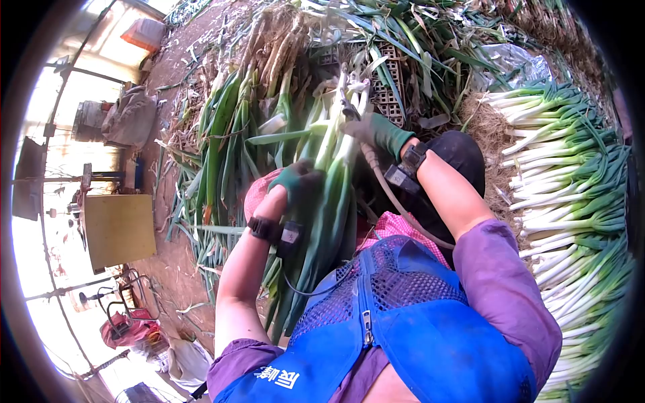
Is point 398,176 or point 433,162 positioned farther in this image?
point 398,176

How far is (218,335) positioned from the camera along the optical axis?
0.233 meters

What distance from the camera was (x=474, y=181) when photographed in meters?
0.342

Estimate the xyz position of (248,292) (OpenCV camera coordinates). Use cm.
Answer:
(-13.8, 15.2, 32.7)

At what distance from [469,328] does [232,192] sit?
0.710 meters

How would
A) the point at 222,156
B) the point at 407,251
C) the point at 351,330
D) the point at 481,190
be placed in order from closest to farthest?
the point at 351,330 → the point at 407,251 → the point at 481,190 → the point at 222,156

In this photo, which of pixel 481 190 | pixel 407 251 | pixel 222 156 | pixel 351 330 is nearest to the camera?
pixel 351 330

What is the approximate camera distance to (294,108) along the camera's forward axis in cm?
60.0

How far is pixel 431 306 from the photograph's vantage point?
201 mm

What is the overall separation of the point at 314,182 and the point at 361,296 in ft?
0.813

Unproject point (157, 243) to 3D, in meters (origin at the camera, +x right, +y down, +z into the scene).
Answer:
(-1.478, 0.317, 1.332)

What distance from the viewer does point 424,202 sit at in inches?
14.44

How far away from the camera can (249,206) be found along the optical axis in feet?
1.537

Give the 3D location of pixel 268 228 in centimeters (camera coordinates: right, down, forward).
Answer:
(-10.1, 3.9, 35.2)

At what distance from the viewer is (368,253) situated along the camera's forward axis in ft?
1.303

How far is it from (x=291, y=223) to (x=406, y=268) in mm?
207

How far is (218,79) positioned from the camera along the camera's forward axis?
498 mm

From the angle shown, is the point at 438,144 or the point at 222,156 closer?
the point at 438,144

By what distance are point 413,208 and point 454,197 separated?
0.154 metres

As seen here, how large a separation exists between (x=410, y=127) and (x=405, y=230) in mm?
548

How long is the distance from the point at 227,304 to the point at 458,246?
37.7cm

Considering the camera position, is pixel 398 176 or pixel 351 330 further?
pixel 398 176

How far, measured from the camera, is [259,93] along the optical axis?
0.550 m
